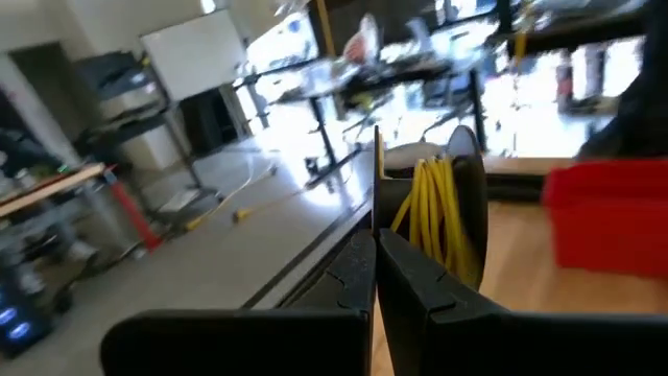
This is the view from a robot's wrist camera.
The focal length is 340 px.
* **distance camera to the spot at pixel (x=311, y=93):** 2.65 metres
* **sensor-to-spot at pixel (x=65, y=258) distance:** 3.01 metres
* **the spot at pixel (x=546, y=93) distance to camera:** 2.71 metres
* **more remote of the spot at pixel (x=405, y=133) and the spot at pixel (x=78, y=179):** the spot at pixel (x=405, y=133)
